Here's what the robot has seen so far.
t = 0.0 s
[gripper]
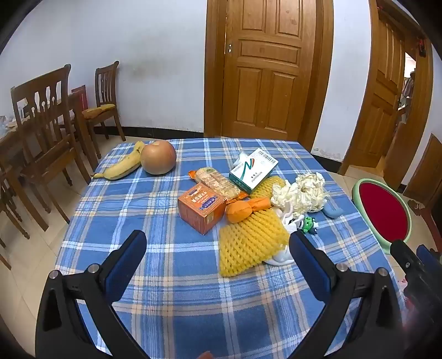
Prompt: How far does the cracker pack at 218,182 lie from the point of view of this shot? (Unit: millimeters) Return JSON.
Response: {"result_mm": 284}

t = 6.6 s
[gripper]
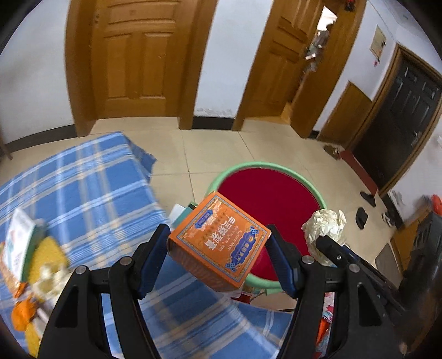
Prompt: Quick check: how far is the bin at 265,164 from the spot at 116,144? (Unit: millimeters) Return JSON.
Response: {"result_mm": 299}

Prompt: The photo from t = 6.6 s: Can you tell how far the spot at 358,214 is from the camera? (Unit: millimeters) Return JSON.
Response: {"result_mm": 1082}

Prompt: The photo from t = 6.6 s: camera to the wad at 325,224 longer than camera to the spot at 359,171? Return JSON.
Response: {"result": false}

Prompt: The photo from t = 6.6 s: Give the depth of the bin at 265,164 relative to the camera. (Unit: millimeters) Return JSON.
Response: {"result_mm": 339}

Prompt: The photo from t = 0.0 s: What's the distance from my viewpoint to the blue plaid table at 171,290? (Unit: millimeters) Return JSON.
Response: {"result_mm": 162}

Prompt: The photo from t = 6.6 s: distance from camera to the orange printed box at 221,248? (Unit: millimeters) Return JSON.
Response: {"result_mm": 89}

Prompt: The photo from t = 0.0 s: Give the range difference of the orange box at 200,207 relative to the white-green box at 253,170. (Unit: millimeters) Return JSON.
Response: {"result_mm": -76}

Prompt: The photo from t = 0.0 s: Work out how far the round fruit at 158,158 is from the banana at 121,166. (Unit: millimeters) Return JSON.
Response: {"result_mm": 85}

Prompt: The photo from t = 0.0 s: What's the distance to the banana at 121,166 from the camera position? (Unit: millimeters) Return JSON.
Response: {"result_mm": 298}

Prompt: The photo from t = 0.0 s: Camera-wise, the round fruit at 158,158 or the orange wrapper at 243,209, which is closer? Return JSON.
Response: {"result": "orange wrapper"}

